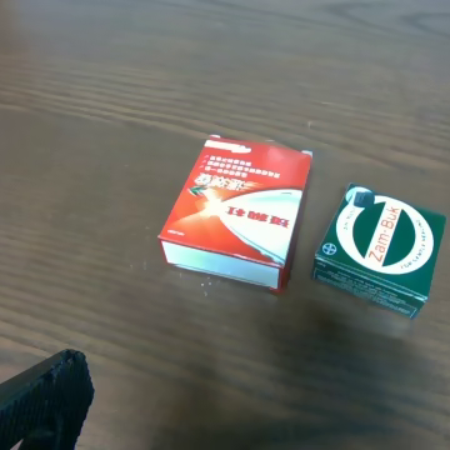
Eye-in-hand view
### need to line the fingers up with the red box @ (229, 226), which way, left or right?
For the red box @ (229, 226), it's left.

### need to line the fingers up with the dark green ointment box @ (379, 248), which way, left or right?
Right, that's it.

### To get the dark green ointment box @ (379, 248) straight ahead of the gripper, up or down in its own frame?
Move the gripper down.

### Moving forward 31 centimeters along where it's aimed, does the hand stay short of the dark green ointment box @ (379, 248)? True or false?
False

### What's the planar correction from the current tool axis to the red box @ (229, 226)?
It's 0.9 inches left and 1.1 inches down in the gripper's frame.

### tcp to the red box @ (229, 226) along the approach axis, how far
I'd say 5.2 inches.

